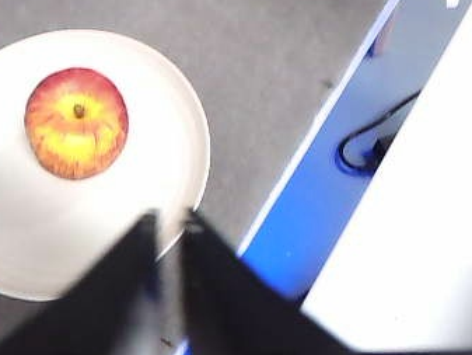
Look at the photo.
**To move the apple toward the frame edge it is already nearest, should the wrist yaw right or left?**
right

**Would the apple be left of centre in a horizontally flipped copy of this image?**
no

